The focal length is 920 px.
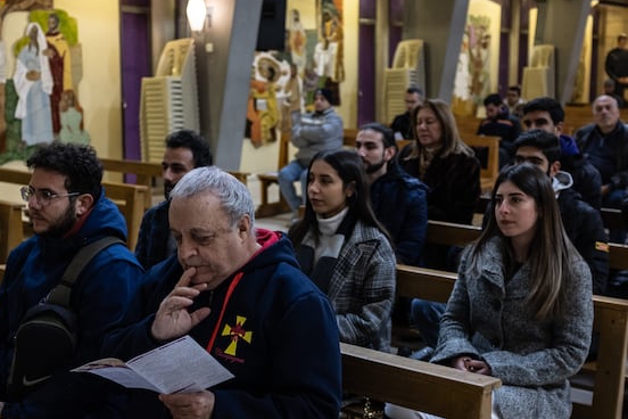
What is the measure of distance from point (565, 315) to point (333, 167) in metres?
1.05

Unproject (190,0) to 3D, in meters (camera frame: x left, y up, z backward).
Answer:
(1.35, 2.29, -10.16)

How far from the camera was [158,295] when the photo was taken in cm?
248

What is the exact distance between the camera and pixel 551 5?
1740 centimetres

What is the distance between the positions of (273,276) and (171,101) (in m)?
8.06

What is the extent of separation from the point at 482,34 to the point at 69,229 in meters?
16.0

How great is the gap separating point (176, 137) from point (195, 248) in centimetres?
187

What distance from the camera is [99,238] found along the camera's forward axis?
2864 millimetres

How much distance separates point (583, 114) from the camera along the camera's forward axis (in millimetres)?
13810

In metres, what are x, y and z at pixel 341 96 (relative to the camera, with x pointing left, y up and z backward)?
(-0.44, 1.79, -14.66)

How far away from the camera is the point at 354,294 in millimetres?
3498

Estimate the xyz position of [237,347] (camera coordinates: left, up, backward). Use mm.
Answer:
(190, -342, -2275)

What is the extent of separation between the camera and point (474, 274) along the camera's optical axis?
3227 mm

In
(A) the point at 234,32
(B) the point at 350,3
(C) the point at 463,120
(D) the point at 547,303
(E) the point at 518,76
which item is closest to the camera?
(D) the point at 547,303

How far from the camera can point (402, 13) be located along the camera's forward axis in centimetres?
1503

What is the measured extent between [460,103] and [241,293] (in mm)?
15544

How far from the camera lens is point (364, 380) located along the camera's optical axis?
99.3 inches

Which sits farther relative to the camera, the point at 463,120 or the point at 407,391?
the point at 463,120

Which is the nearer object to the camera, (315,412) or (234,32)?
(315,412)

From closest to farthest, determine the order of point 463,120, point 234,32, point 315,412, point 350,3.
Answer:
point 315,412, point 234,32, point 463,120, point 350,3

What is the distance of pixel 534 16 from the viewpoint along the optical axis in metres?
19.2

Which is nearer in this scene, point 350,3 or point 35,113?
point 35,113

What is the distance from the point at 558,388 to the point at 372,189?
1.77m
